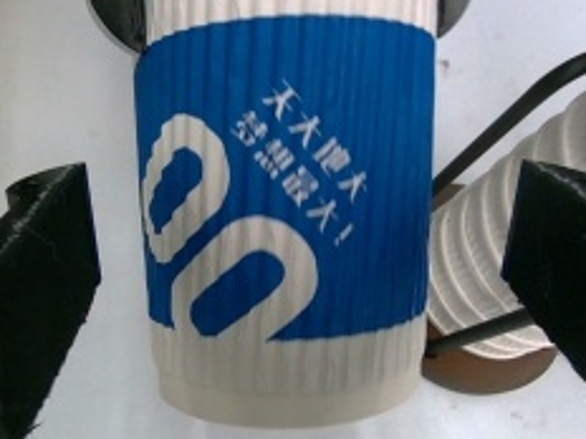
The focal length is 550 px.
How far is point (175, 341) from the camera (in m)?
0.099
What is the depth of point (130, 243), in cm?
24.4
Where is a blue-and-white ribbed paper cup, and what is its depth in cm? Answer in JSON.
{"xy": [286, 76], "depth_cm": 8.5}
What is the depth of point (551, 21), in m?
0.392
